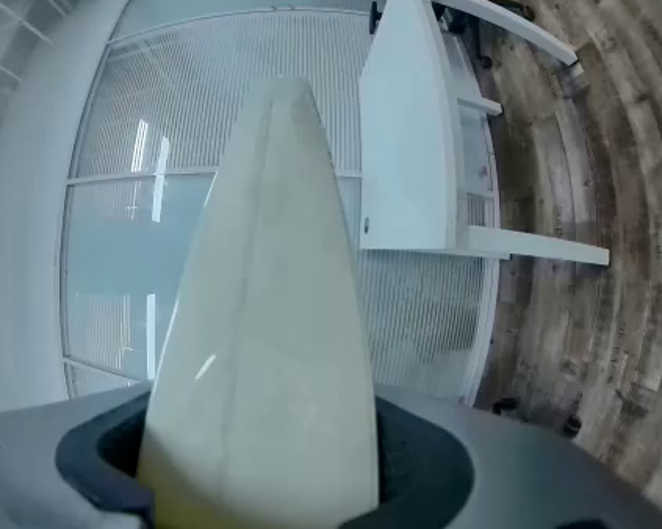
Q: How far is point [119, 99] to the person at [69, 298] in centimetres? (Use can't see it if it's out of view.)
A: can't see it
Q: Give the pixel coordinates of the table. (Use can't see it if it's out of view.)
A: [412, 121]
